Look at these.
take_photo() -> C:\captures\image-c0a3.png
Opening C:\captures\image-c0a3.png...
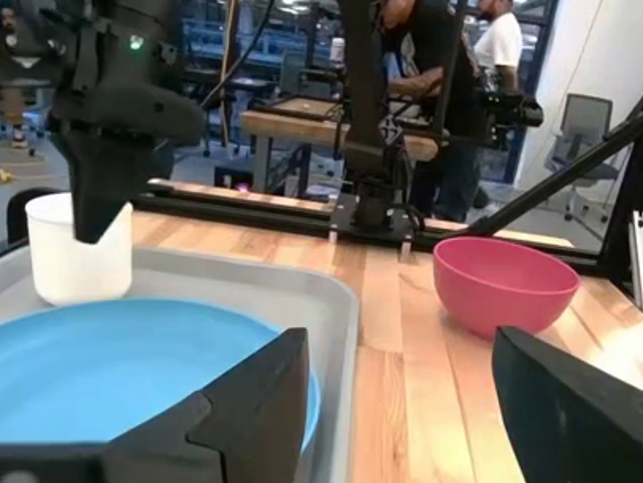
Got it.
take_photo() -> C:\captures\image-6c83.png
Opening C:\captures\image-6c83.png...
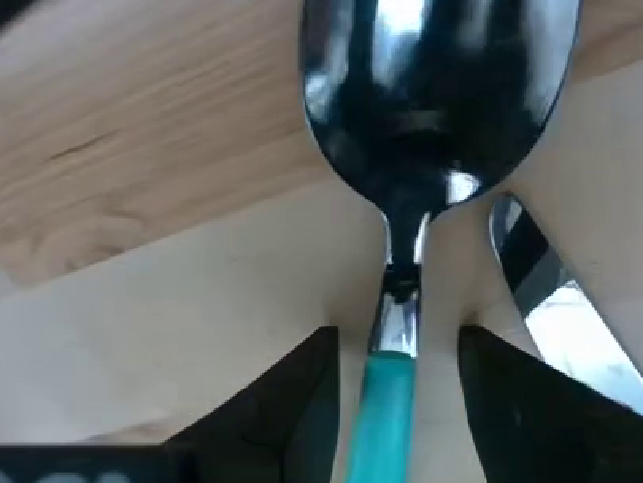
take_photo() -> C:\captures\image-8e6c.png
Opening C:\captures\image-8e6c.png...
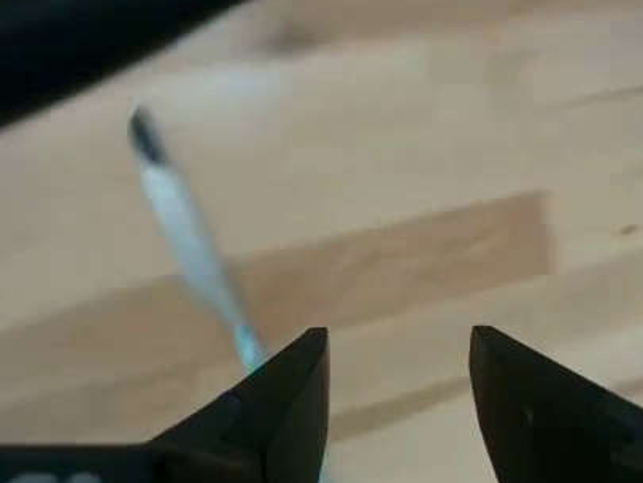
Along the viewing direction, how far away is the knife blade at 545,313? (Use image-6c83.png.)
99 millimeters

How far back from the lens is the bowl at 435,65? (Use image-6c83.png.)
78 millimeters

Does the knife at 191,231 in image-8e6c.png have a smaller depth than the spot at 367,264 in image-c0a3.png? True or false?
true

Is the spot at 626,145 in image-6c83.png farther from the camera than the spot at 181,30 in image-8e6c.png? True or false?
false

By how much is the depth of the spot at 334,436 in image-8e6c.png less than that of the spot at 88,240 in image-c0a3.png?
85 millimeters

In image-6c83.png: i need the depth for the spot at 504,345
91 millimeters

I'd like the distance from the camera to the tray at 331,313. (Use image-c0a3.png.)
533 millimeters

